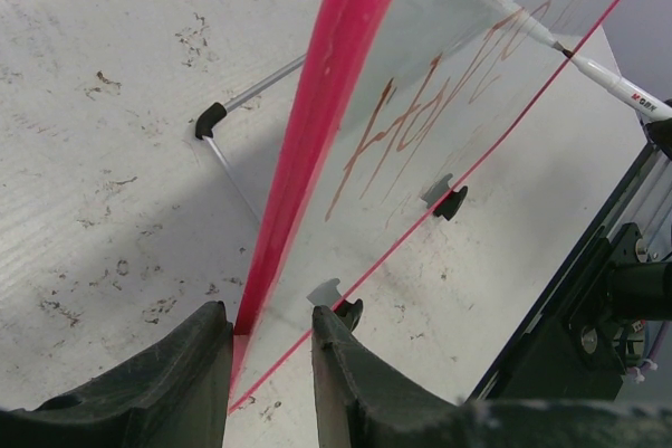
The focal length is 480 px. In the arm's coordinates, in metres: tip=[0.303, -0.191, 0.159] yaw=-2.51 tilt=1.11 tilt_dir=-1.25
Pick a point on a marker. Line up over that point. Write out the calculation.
Marker: pixel (637, 98)
Spot straight below the gripper: (141, 317)
Gap right in the picture ≈ 0.233 m
Gap up in the picture ≈ 0.126 m
Picture right, in the arm's axes = (cos(yaw), sin(yaw)) = (cos(-2.51), sin(-2.51)) = (-0.807, -0.590)
Picture up, in the arm's axes = (-sin(yaw), cos(yaw)) = (0.590, -0.807)
Move = gap right × picture right + gap up × picture up = 0.233 × (-0.807, -0.590) + 0.126 × (0.590, -0.807) = (-0.114, -0.239) m
Goal = tip + move = (0.303, -0.191) + (-0.114, -0.239) = (0.189, -0.430) m
Length of the move = √((-0.114)² + (-0.239)²) = 0.265 m
Lined up before the move (within 0.02 m)? 0.265 ≥ 0.02, so no
